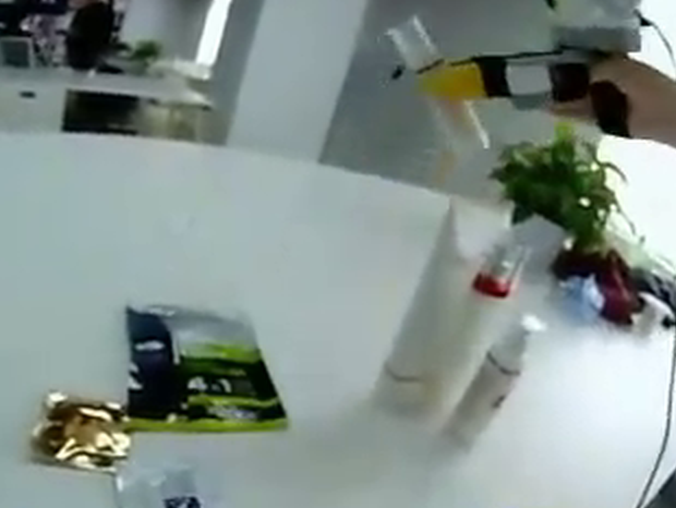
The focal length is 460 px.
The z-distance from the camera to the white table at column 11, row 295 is 34.0 cm.
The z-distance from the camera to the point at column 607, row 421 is 50.5 cm.
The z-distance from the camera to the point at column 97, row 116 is 299.8 cm.
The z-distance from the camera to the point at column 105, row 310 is 37.2 cm.
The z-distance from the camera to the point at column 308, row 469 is 28.8 cm.
